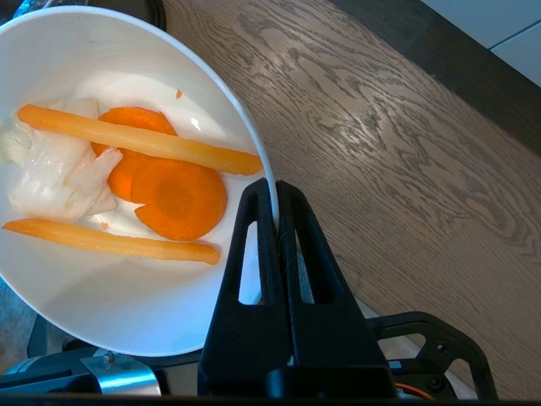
**Checking: how far is the dish near x=67, y=294 from my camera right now? Round it.**
15 centimeters

**Assess if the scraps near x=130, y=168 is at a larger distance from the camera than pixel x=497, y=274.**
no

**I want to know how far pixel x=435, y=185 is from the camera. Round it.**
73 centimeters

**Work out how far pixel x=539, y=204 is from the camera's viewpoint. Round it.**
72 centimeters

